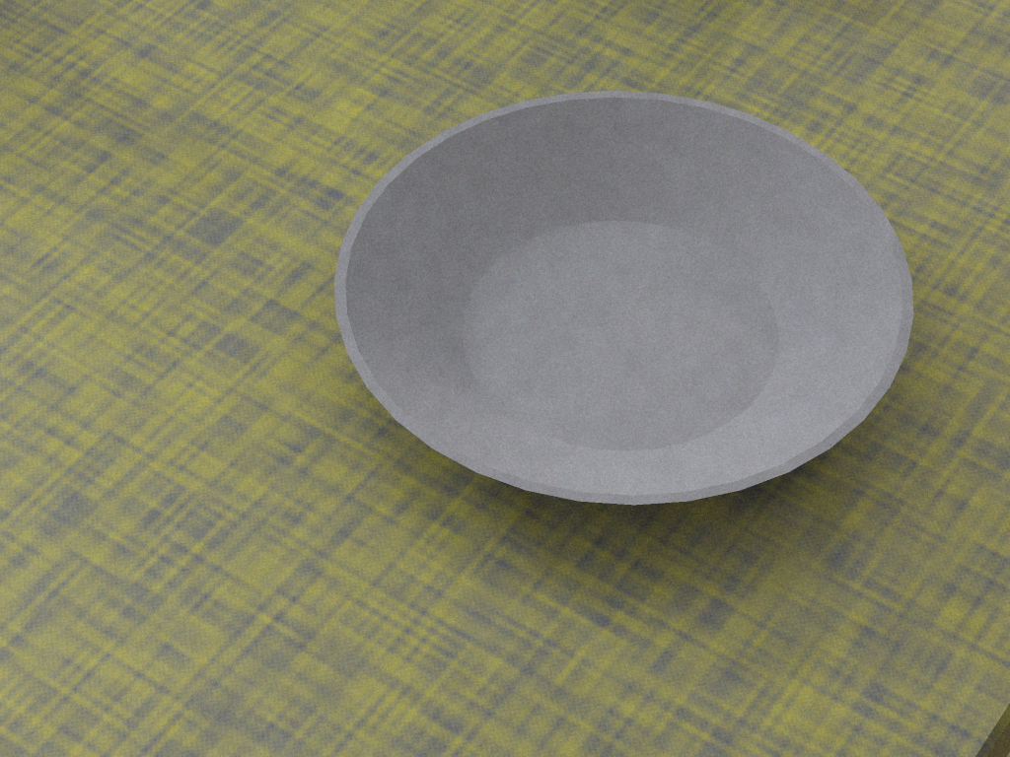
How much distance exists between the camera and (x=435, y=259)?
0.616m

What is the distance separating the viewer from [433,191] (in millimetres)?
624

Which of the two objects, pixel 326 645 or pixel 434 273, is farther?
pixel 434 273

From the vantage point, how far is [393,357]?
0.582m

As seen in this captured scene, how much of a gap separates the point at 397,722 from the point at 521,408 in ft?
0.330

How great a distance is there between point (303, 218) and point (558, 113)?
0.080 m

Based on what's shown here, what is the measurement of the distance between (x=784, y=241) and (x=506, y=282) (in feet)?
0.259

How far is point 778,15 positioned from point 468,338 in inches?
6.85

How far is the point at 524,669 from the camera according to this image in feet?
1.760

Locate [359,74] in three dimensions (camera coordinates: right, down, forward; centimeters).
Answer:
(-4.5, -9.4, 68.5)

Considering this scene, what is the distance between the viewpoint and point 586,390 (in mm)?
592

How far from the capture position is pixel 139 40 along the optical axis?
0.696 meters

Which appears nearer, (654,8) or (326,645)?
(326,645)

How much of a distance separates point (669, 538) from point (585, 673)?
0.047 metres

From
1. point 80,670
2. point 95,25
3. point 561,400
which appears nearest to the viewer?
point 80,670

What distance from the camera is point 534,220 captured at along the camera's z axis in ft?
2.076

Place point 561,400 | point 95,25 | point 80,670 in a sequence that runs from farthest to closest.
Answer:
point 95,25, point 561,400, point 80,670

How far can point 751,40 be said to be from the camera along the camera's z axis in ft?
2.283

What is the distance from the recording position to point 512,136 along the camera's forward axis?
636 mm

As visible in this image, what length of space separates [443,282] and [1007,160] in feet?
0.580

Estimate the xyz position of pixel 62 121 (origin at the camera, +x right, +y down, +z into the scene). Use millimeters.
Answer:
(-134, -78, 671)

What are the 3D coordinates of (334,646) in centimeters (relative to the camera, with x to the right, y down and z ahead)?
(-4.2, 6.5, 54.1)

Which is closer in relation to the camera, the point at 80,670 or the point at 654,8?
the point at 80,670
